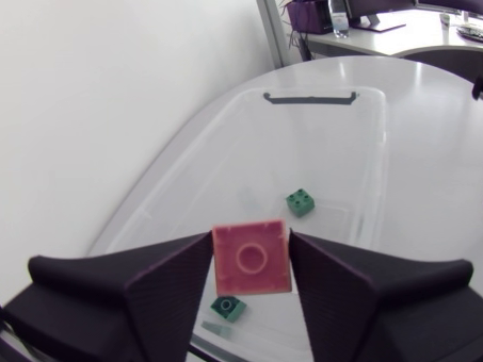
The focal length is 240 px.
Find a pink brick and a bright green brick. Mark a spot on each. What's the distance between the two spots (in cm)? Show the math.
Pink brick: pixel (250, 244), depth ≈ 9.6 cm
Bright green brick: pixel (228, 307), depth ≈ 25.9 cm
Gap in the image plane ≈ 13.4 cm
Depth gap = 25.9 − 9.6 = 16.3 cm
Distance = √(gap in the image plane² + depth gap²) = √(13.4² + 16.3²) = 21.1 cm
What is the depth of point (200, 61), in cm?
75.2
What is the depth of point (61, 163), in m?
0.37
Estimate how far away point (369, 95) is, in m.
0.24
